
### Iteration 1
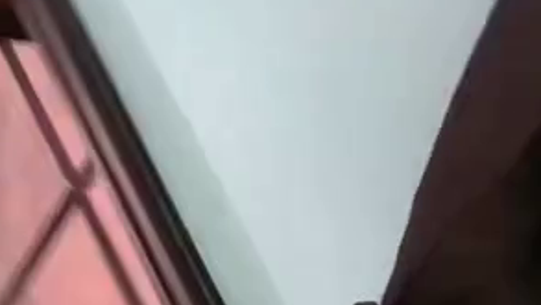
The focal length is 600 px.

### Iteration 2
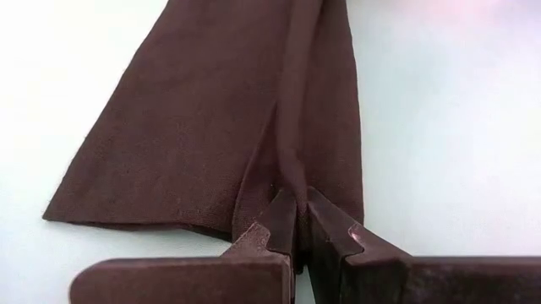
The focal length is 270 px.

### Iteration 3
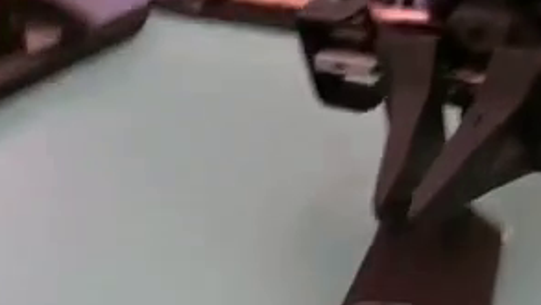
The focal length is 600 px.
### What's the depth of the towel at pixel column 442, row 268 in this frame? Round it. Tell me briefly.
It's about 0.24 m away.

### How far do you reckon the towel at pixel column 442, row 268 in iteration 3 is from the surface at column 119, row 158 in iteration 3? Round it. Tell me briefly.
It's about 0.19 m.

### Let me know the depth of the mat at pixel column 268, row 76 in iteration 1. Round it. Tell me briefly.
The mat at pixel column 268, row 76 in iteration 1 sits about 0.21 m away.

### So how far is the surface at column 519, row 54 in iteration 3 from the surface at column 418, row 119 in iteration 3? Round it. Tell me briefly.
0.05 m or so.

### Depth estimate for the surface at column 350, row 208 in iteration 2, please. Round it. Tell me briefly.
The depth is 0.11 m.

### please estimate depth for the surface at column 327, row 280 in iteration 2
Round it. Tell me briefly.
It's about 0.07 m away.

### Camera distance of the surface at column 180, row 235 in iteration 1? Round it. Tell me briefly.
Approximately 0.25 m.

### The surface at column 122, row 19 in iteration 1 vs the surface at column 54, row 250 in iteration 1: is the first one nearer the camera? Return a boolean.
true

